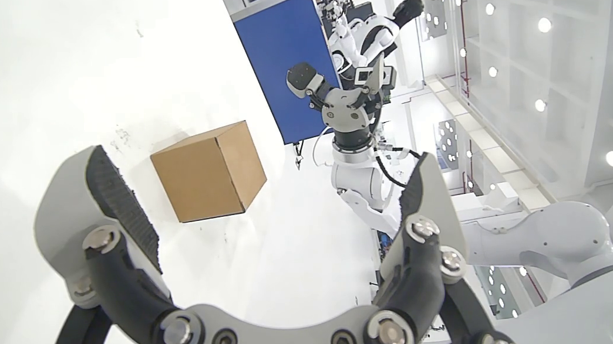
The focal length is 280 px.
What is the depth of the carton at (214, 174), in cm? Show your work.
True span ≈ 11.0 cm
Edges: (166, 192), (260, 159)
Apparent span = sqrt((260 - 166)^2 + (192 - 159)^2) = 100 px
Depth = focal length * true span / apparent span = 280 * 11.0 / 100 = 30.8 cm
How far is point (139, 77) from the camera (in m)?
0.300
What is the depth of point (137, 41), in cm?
30.9
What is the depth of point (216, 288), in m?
0.336
